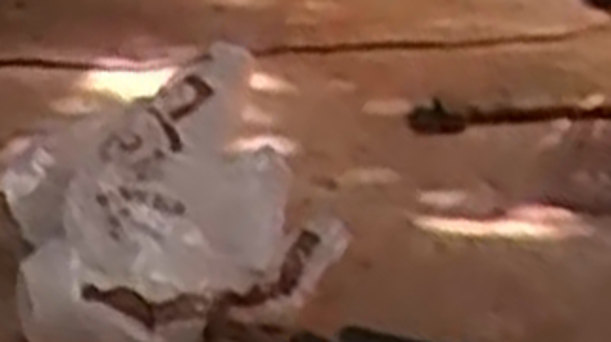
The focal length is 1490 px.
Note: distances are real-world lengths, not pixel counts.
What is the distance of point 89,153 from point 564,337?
42.2 cm

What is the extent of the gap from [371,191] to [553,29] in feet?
2.468

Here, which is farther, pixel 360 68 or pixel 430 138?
pixel 360 68

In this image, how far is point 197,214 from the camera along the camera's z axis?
4.187 ft

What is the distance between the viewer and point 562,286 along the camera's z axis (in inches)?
49.96

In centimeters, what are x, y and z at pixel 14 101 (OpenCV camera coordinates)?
(-32.9, -7.9, 167.4)

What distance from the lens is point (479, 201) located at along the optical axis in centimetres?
145.1

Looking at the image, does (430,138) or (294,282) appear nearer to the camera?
(294,282)

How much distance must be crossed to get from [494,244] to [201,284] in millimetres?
363

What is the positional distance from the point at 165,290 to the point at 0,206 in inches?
11.41

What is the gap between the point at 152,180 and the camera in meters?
1.203

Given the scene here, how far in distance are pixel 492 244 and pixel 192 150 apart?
0.301 m

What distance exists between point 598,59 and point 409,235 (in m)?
0.634

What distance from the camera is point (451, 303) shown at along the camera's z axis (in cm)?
129.4

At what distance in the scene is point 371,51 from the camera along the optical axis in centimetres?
213.1

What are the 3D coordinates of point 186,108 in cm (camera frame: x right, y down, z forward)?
(-9.7, -5.1, 120.7)

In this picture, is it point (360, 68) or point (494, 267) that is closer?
point (494, 267)

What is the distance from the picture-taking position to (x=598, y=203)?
151.1cm

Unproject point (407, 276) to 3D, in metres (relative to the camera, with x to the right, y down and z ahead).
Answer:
(0.090, 0.093, 1.315)

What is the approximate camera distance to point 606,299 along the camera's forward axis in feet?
4.070

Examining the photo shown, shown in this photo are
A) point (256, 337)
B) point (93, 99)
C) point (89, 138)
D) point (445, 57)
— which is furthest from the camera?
point (445, 57)

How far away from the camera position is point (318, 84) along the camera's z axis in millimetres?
1766

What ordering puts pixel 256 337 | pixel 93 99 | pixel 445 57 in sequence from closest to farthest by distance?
pixel 256 337 < pixel 93 99 < pixel 445 57
